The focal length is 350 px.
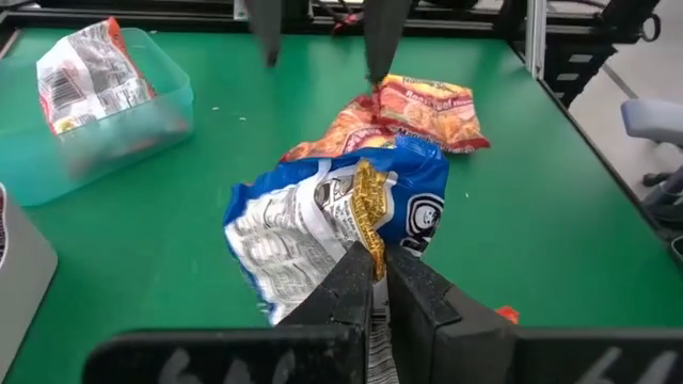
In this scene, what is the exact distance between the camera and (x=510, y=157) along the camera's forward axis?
1.361ft

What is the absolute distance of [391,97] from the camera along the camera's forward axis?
0.392m

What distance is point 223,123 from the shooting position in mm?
394

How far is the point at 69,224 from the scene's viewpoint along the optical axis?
30.0 centimetres

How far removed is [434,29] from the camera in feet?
1.817

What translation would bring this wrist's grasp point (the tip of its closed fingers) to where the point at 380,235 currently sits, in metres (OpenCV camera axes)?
(0.001, -0.007, -0.004)

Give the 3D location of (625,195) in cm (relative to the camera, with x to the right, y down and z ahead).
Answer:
(33.0, 0.1, 40.1)

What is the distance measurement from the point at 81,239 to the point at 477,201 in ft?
1.234

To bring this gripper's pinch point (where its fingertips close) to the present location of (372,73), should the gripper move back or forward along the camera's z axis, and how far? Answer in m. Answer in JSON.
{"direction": "forward", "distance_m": 0.037}

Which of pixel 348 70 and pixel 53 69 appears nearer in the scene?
pixel 53 69

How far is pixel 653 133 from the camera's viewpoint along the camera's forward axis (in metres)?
0.674

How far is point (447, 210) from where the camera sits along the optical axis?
14.03 inches

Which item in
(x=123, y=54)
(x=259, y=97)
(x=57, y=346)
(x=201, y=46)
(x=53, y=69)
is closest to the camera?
(x=57, y=346)

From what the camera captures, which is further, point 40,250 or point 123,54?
point 123,54

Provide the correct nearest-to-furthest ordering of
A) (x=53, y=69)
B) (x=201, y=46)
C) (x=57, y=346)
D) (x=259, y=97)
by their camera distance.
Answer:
(x=57, y=346)
(x=53, y=69)
(x=259, y=97)
(x=201, y=46)

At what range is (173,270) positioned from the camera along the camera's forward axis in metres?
0.287

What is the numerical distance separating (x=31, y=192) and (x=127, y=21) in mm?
300

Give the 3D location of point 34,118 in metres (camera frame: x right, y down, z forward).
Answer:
(-0.319, -0.079, 0.352)

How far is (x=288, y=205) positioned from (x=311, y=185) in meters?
0.011

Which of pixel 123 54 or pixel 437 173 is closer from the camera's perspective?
pixel 437 173

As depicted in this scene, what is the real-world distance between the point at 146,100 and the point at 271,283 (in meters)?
0.266

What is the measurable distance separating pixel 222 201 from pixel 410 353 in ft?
0.961

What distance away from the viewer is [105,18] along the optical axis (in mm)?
469

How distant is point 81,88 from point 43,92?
0.032m

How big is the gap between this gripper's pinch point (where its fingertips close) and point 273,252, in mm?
40

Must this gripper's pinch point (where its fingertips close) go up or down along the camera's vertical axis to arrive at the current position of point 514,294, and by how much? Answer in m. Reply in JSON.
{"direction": "down", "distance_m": 0.071}

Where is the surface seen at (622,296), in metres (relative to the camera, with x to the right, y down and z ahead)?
(0.261, 0.095, 0.321)
